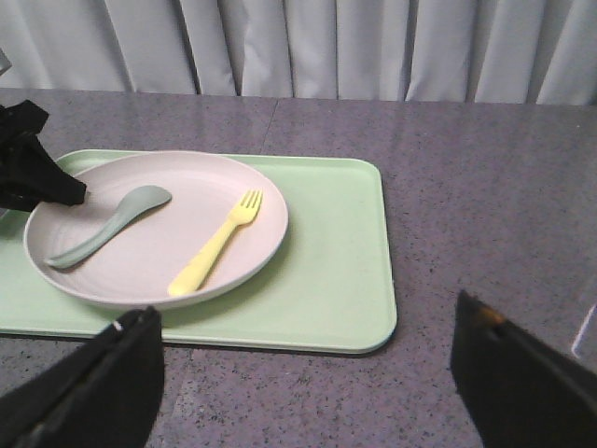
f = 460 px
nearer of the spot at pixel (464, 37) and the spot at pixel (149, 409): the spot at pixel (149, 409)
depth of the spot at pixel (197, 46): 67.7 cm
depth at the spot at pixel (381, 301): 37.2 cm
